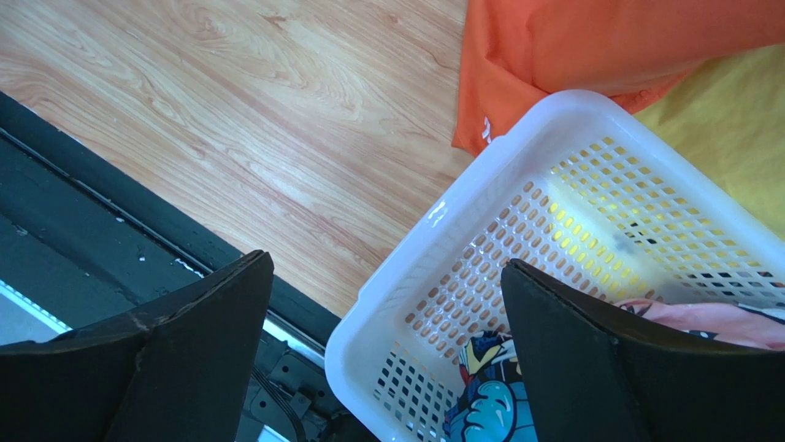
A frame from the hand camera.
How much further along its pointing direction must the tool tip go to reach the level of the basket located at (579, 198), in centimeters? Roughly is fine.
~15 cm
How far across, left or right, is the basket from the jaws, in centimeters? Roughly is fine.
17 cm right
